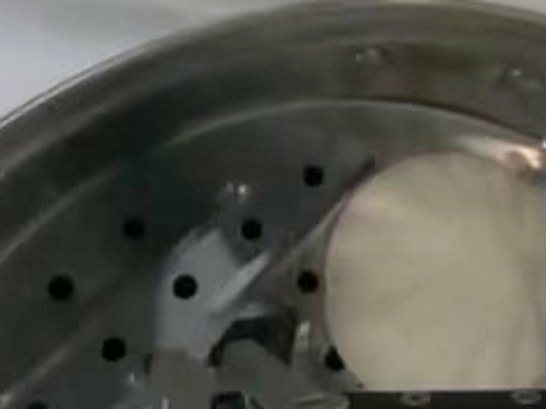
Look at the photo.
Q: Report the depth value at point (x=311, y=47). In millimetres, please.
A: About 211 mm from the camera.
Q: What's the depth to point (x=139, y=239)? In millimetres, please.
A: Roughly 230 mm.
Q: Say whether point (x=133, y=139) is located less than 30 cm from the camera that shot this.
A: Yes.
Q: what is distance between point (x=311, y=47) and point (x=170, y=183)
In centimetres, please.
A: About 5.7 cm apart.
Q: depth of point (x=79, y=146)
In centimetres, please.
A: That's 20.5 cm.
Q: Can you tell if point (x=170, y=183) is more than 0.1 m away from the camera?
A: Yes.
